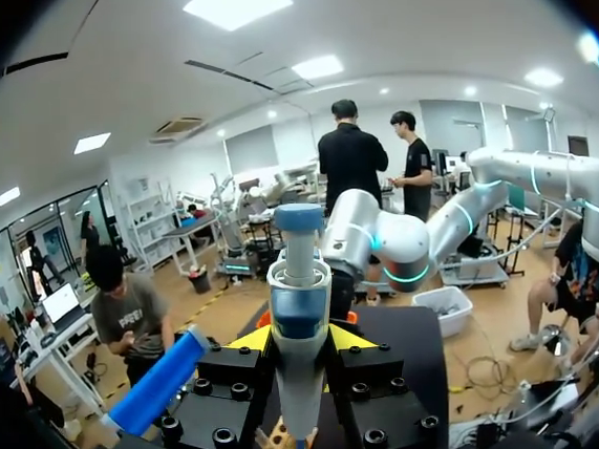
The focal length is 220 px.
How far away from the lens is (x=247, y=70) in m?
2.209

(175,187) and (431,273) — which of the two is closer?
(431,273)

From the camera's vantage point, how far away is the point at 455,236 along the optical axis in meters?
0.414

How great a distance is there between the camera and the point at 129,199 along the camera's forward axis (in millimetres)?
3575

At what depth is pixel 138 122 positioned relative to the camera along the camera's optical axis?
8.110ft

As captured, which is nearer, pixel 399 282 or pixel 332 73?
pixel 399 282

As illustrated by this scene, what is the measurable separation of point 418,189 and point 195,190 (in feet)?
17.083

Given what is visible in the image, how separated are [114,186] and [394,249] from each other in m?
4.941

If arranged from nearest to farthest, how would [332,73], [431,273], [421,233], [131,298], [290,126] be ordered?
[421,233] → [431,273] → [131,298] → [332,73] → [290,126]

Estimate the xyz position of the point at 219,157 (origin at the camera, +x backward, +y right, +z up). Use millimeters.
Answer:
(-6217, -2382, 2043)

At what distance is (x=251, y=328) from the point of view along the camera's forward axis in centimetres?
74.2

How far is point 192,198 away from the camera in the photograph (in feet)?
8.681

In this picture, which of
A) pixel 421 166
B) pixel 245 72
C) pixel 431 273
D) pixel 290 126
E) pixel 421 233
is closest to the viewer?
pixel 421 233

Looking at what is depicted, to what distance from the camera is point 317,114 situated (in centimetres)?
493.4

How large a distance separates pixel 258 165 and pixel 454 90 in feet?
17.165

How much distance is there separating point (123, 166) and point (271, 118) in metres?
3.483

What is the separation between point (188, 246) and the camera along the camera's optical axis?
9.760ft

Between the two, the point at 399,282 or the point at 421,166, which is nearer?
the point at 399,282

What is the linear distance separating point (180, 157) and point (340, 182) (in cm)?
490.5

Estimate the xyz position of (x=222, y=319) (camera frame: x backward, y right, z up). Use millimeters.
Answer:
(-2019, -781, -953)

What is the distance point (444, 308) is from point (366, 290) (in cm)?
75.8

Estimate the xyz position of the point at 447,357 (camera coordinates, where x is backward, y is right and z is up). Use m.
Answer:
(-1.066, 1.020, -0.877)

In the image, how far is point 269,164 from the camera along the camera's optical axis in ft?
19.203
